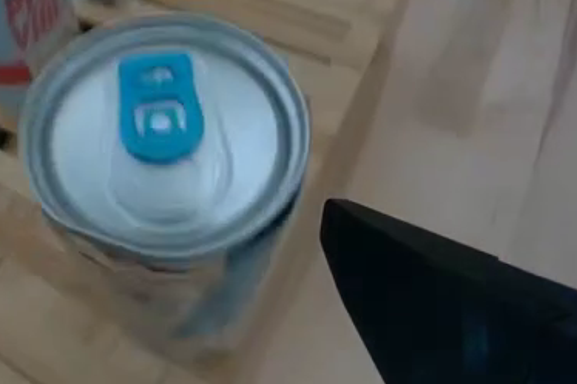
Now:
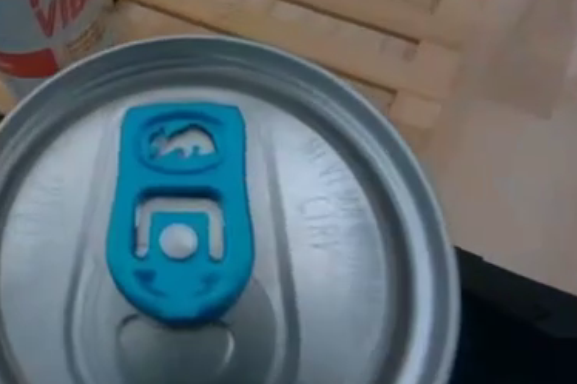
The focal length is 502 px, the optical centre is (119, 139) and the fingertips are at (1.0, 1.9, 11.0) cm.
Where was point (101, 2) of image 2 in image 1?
[65, 23]
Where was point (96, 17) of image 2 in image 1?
[61, 35]
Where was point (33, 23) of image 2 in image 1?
[10, 39]
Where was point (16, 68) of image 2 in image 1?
out of view
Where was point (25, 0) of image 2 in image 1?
[3, 21]
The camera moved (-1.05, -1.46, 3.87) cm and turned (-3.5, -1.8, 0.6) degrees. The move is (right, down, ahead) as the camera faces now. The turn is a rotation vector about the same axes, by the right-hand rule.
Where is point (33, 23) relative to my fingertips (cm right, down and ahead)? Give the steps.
Match in image 1: (10, 39)
Lens distortion: small
Without the rotation = (10, 39) rotated by (3.5, 1.8, -0.6) degrees = (24, 9)
Shift in y = 9 - 23 = -14 px
Pixels from centre = 9 - 139 = -130 px
Depth = (focal length * move down - pixels from centre * move ahead) / shift = (502 * (-1.46) - (-130) * 3.87) / (-14) = (-732.92 - (-503.1)) / (-14) = -229.82 / (-14) = 16.4 cm
Right of the camera = (x - centre x) * depth / focal length = (33 - 119) * 16.4 / 502 = -2.8 cm
Down from the camera = (y - centre y) * depth / focal length = (23 - 139) * 16.4 / 502 = -3.8 cm
Offset = (right, down, depth) - fingertips = (-2.8, -3.8, 16.4) - (1.0, 1.9, 11.0) = (-3.8, -5.7, 5.4) cm
Between the fingers? no
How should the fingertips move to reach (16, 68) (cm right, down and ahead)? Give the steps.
Match in image 1: out of view, so can't triangulate
Estimated depth ≈ 18.7 cm
Right of the camera = (x - centre x) * depth / focal length = (16 - 119) * 18.7 / 502 = -3.8 cm
Down from the camera = (y - centre y) * depth / focal length = (68 - 139) * 18.7 / 502 = -2.6 cm
Offset = (right, down, depth) - fingertips = (-3.8, -2.6, 18.7) - (1.0, 1.9, 11.0) = (-4.8, -4.5, 7.7) cm
Between the fingers? no
